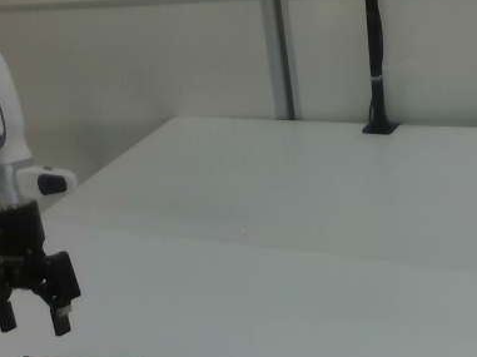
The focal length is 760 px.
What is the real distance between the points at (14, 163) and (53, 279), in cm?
14.2
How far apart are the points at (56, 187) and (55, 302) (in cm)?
13.9
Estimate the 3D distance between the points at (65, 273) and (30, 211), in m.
0.085
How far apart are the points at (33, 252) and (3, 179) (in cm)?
9.4
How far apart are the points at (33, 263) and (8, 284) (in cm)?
5.8
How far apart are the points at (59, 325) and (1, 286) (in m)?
0.089
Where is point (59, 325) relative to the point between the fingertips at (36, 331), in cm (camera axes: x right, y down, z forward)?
3.8, -1.0, -3.3
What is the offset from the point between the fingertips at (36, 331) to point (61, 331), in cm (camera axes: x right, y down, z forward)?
4.1, -0.2, -3.1
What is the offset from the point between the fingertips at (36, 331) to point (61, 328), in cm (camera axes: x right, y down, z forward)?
4.1, -0.5, -3.2
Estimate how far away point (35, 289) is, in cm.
92.2
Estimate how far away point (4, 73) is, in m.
0.866
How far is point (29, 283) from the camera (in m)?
0.923
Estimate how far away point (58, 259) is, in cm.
90.9
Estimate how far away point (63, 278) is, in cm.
91.2
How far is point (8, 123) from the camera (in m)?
0.866
